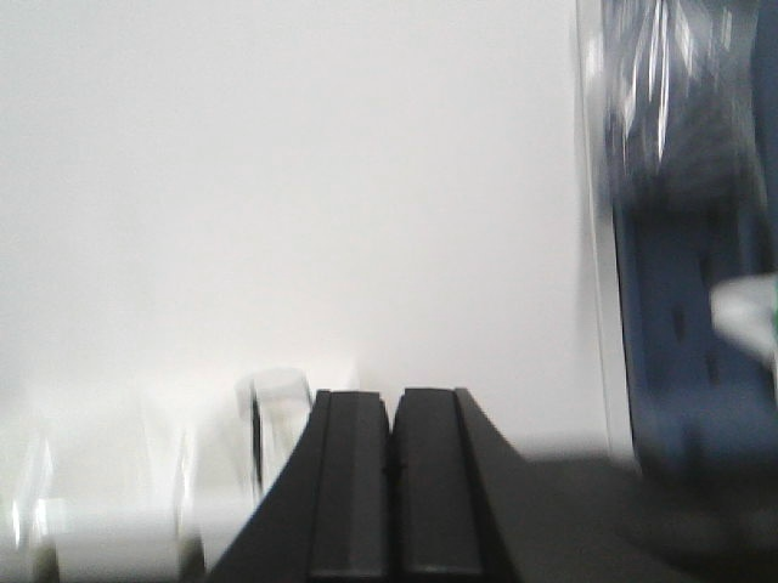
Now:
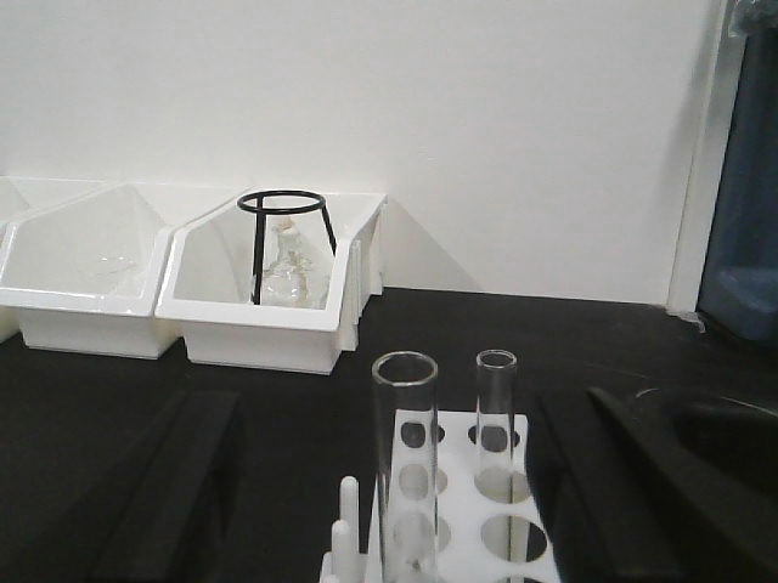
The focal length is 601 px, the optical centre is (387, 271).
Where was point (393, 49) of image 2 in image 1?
[346, 245]
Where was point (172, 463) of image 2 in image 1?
on the gripper
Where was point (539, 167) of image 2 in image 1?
[476, 320]
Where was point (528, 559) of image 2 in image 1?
out of view
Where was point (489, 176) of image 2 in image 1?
[437, 333]
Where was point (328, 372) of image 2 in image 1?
hidden
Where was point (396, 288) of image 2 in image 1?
hidden
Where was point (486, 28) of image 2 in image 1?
[416, 222]
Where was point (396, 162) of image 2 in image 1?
[361, 331]
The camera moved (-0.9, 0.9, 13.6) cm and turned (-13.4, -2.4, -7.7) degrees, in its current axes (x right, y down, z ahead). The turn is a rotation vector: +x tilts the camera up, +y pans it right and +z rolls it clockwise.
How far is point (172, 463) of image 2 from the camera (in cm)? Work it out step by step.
Match in image 1: it moves with the camera, so can't triangulate
Depth ≈ 8.5 cm
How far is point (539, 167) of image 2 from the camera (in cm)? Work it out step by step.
Match in image 1: (476, 320)
Lens distortion: small
Without the rotation = (476, 320) rotated by (13.4, 2.4, 7.7) degrees = (505, 192)
Shift in x = 505 - 539 = -34 px
Pixels from centre = 505 - 387 = 118 px
Depth = (focal length × move right - pixels from centre × move ahead) / shift = (601 × (-0.9) - 118 × 13.6) / (-34) = (-540.9 - 1604.8) / (-34) = -2145.7 / (-34) = 63.1 cm
